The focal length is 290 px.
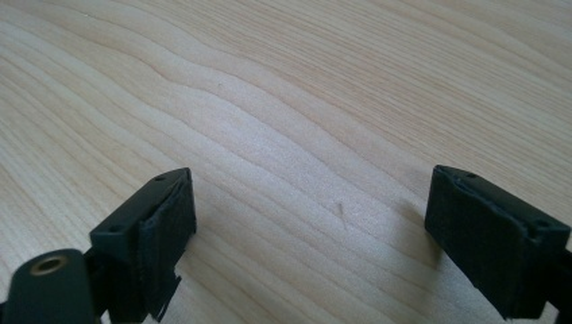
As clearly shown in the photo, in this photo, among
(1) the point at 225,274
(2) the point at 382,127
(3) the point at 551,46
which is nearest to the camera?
(1) the point at 225,274

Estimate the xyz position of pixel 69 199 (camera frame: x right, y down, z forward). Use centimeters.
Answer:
(-7.8, 1.4, 10.5)

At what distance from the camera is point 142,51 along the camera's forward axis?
142mm

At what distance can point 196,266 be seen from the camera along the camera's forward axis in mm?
95

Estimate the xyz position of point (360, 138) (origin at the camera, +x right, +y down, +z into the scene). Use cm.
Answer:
(3.1, -0.9, 11.9)

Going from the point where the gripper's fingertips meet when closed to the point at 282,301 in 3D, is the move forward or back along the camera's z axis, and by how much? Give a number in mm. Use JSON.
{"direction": "back", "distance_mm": 23}

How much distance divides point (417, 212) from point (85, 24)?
18.2 cm

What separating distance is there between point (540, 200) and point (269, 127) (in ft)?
0.344

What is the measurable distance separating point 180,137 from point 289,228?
0.190ft

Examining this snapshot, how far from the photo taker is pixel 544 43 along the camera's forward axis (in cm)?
14.6

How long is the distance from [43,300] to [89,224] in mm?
62

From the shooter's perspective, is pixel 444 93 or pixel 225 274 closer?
pixel 225 274

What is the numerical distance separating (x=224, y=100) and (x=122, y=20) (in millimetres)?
81

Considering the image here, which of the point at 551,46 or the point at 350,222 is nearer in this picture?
the point at 350,222

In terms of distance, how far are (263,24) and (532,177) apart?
0.137 m

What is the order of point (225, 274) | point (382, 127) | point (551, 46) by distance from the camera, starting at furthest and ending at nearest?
point (551, 46) > point (382, 127) > point (225, 274)

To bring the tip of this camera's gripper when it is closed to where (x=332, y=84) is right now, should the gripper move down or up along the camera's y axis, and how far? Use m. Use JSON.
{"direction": "up", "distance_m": 0.042}

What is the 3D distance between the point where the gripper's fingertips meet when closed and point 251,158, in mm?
23

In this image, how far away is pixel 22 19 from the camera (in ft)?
0.503

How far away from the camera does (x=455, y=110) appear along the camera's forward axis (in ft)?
0.414

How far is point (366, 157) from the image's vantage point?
11.5 cm

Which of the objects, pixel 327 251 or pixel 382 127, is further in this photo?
pixel 382 127

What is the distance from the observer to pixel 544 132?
12.1cm

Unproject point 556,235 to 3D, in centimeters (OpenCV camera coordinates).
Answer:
(5.0, 1.4, 5.4)

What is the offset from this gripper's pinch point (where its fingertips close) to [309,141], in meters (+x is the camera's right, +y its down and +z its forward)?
(0.001, -0.015, 0.006)

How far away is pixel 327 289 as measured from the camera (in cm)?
9.2

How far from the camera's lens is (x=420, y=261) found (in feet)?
0.315
